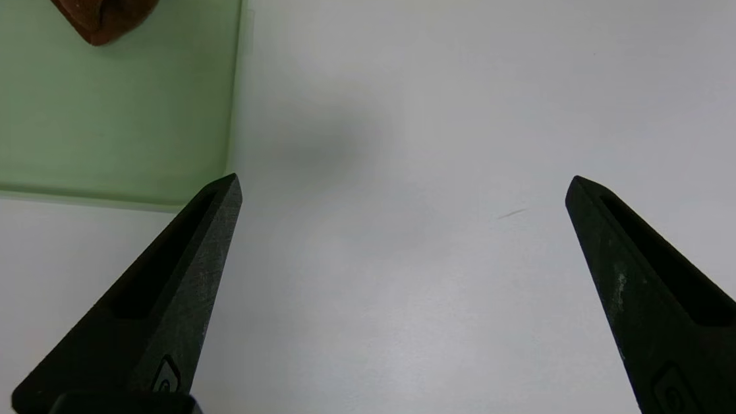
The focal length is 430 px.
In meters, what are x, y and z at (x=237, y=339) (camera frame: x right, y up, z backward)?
(-0.087, -0.088, -0.283)

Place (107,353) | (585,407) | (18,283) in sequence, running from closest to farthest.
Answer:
1. (107,353)
2. (18,283)
3. (585,407)

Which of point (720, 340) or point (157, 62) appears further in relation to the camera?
point (157, 62)

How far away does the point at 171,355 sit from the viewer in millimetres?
73

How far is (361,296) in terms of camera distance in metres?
0.292

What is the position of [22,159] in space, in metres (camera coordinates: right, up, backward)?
(-0.222, 0.030, -0.271)

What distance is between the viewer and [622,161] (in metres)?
0.315

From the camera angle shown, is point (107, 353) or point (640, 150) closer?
point (107, 353)

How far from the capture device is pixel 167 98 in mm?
281

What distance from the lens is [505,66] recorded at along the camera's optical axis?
0.308 m

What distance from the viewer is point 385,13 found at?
300mm

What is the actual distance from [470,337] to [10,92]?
1.130 ft

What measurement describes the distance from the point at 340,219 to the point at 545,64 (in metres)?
0.187

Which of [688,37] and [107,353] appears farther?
[688,37]

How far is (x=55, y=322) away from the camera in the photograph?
272 millimetres

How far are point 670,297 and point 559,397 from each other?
274 millimetres

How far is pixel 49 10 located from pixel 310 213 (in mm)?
214

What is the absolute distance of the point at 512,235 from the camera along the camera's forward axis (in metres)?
0.304

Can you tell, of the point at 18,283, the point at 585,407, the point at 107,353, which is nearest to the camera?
the point at 107,353

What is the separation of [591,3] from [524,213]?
0.542ft

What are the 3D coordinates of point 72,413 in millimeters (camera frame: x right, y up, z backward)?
(-37, -26, -52)

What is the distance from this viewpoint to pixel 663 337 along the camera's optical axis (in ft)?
0.241

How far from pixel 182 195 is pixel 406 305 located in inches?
6.59
